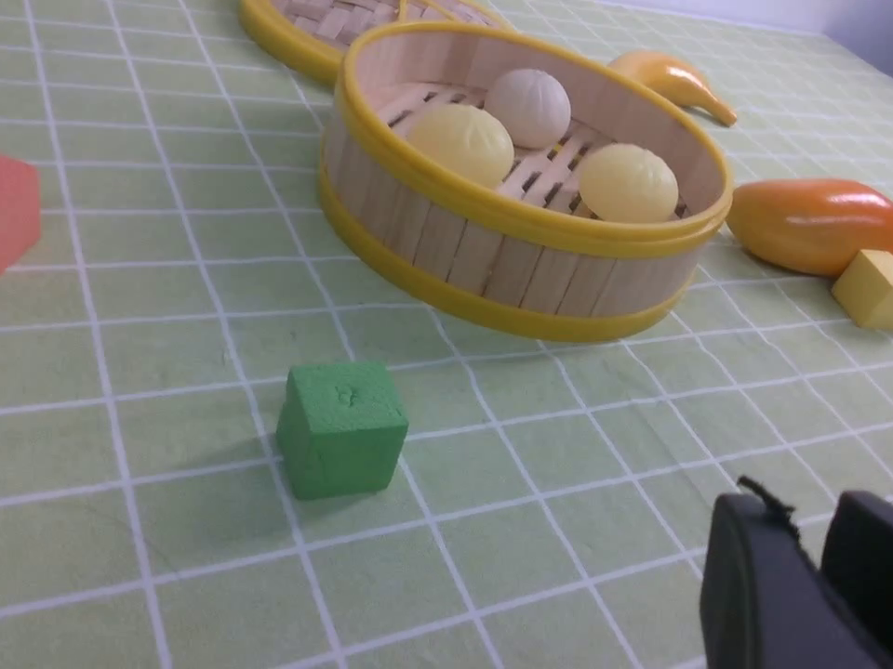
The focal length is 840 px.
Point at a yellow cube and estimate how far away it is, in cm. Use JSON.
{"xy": [880, 289], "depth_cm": 48.5}
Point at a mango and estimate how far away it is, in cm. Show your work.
Location: (801, 221)
Opposite edges: (819, 178), (819, 275)
Apparent size = 275 − 178 = 97 px
True size ≈ 5.8 cm
Distance from the camera = focal length × true size ÷ apparent size = 840 × 5.8 ÷ 97 = 50.2 cm
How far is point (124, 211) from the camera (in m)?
0.378
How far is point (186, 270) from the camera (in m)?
0.360
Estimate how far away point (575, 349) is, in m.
0.398
